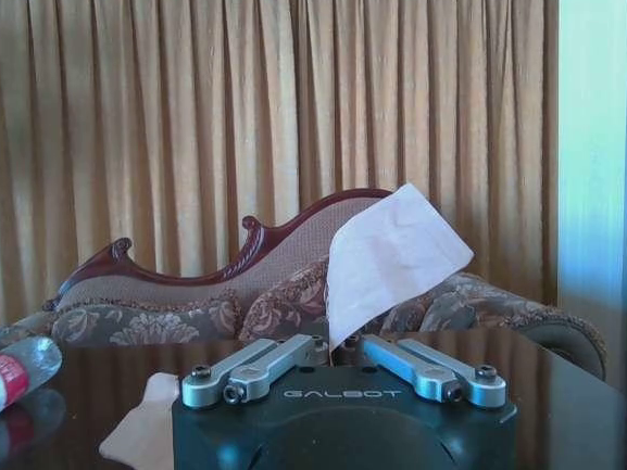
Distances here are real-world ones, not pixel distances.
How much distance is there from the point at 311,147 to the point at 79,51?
1350 millimetres

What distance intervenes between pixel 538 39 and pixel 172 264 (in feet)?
8.183

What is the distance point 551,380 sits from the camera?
1.776ft

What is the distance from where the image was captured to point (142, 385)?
542 mm

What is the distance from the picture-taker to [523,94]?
8.231 feet

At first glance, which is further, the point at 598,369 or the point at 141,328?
the point at 141,328

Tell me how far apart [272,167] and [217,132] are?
0.354 meters

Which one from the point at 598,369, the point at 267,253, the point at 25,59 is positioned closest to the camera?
the point at 598,369

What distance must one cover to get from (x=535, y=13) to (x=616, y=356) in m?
1.939

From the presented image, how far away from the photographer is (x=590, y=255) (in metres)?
1.921

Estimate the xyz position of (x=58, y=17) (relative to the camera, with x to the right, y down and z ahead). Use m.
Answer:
(-1.361, -1.161, 2.222)

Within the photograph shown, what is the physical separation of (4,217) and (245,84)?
4.922 feet

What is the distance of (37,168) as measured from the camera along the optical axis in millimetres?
2280

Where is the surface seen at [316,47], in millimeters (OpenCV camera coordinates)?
(19, -1057, 2374)

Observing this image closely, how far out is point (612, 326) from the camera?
70.94 inches

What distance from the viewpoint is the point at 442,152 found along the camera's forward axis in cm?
249.6

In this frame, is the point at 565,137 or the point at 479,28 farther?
the point at 479,28

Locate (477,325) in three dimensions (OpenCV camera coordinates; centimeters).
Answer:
(40.3, 22.1, 104.7)

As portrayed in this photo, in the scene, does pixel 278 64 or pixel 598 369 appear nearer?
pixel 598 369

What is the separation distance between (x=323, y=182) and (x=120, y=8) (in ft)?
4.749

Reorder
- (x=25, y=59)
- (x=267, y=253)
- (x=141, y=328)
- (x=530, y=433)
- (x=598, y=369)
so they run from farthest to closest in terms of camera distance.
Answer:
(x=25, y=59)
(x=267, y=253)
(x=141, y=328)
(x=598, y=369)
(x=530, y=433)

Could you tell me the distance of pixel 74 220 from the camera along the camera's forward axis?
7.660ft

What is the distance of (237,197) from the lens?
7.846ft
